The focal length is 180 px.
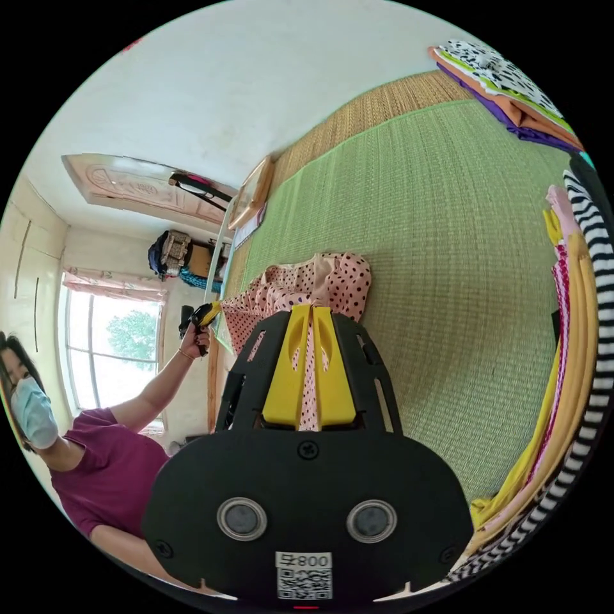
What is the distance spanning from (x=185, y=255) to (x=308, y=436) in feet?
8.74

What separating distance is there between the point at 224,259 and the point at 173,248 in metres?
0.70

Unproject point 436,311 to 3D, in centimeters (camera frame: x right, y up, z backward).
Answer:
(16.5, 0.0, -20.0)

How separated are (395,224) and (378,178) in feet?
0.43

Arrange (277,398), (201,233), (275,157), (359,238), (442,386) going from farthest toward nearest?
(201,233) → (275,157) → (359,238) → (442,386) → (277,398)

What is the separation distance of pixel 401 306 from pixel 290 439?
24.2 cm

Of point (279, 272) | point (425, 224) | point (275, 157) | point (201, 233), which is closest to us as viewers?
point (425, 224)

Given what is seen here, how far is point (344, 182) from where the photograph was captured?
362 mm

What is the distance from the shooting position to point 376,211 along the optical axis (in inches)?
11.52

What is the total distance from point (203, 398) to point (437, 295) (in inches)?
155.47

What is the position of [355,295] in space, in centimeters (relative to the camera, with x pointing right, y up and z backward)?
(7.4, 2.7, -28.3)

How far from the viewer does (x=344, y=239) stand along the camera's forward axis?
34.7cm

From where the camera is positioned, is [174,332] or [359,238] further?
[174,332]

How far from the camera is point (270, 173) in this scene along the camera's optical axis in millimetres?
722

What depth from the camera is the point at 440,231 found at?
0.20 metres

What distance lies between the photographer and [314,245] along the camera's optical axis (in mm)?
419

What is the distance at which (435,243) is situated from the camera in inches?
8.18

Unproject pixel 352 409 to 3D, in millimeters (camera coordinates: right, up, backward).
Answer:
(16, -37, -62)

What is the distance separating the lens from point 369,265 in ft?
0.93

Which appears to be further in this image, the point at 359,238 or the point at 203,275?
the point at 203,275

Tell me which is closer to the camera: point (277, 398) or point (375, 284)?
point (277, 398)

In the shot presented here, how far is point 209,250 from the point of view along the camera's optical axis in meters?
2.21

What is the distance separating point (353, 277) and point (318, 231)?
0.651 ft
